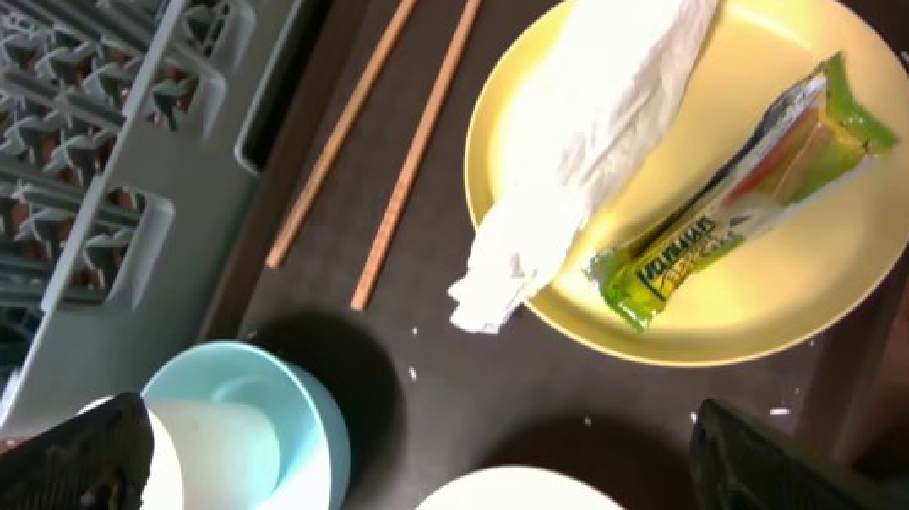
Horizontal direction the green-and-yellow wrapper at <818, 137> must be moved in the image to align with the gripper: left.
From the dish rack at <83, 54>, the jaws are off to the right as seen in the photo.
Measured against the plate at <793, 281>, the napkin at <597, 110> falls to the left in the image.
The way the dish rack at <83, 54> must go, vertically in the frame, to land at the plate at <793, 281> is down.
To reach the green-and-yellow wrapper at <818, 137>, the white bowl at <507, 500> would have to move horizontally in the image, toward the right.
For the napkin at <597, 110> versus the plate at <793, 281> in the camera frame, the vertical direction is up.
